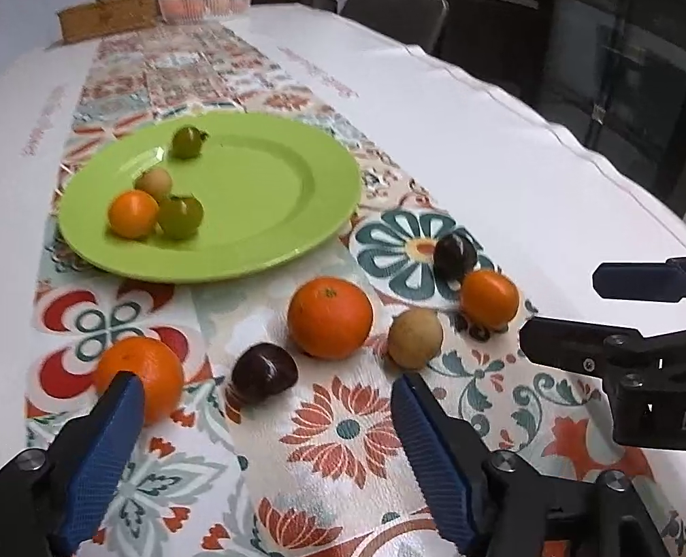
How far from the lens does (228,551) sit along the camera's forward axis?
13.2 cm

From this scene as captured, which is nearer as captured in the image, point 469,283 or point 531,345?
point 531,345

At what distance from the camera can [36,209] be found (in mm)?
269

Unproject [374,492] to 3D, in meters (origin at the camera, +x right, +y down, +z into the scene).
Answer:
(0.016, 0.088, 0.157)

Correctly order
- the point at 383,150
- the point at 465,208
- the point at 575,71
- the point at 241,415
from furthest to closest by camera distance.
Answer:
1. the point at 575,71
2. the point at 383,150
3. the point at 465,208
4. the point at 241,415

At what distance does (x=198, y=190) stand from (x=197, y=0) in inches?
33.80

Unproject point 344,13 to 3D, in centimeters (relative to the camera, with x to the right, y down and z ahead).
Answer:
(3.1, -65.6, 89.7)

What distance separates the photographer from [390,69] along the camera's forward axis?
1.905 feet

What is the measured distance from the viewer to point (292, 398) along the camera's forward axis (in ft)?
0.611

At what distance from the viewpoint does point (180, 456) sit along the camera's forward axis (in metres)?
0.157

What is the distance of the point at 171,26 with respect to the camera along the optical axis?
0.827 meters

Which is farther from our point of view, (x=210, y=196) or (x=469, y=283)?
(x=210, y=196)

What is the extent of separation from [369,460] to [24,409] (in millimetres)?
168

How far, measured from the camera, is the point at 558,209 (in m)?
0.333

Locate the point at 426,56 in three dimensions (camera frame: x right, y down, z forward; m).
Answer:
(0.163, -0.388, 0.662)

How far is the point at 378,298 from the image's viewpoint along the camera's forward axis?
236 mm

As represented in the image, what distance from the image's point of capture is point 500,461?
8.0 cm

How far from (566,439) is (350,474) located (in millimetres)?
112

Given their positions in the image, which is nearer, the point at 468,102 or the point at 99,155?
the point at 99,155

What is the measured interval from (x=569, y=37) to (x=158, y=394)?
1604 mm

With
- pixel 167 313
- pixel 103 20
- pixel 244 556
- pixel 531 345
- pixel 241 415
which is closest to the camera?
pixel 244 556

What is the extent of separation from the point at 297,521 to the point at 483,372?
11.8 cm

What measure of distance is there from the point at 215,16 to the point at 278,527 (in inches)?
43.38
